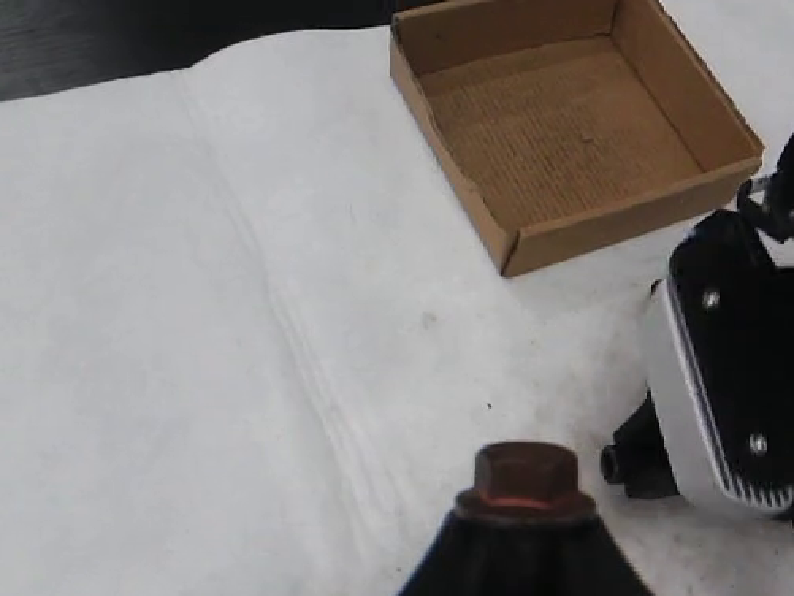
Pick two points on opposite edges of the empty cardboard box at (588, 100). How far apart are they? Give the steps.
True span ≈ 16.6 cm
Opposite edges: (434, 153), (703, 61)
Span in the image = √((703 − 434)² + (153 − 61)²) = 284 px
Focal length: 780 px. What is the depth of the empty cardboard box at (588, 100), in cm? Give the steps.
Depth = focal length × true span / span in the image = 780 × 16.6 / 284 = 45.6 cm
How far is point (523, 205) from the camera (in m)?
0.428
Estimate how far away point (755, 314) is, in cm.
21.7
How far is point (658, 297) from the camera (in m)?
0.224
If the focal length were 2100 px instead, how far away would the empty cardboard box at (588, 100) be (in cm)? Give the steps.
Depth = focal length × true span / span in the image = 2100 × 16.6 / 284 = 122.7 cm
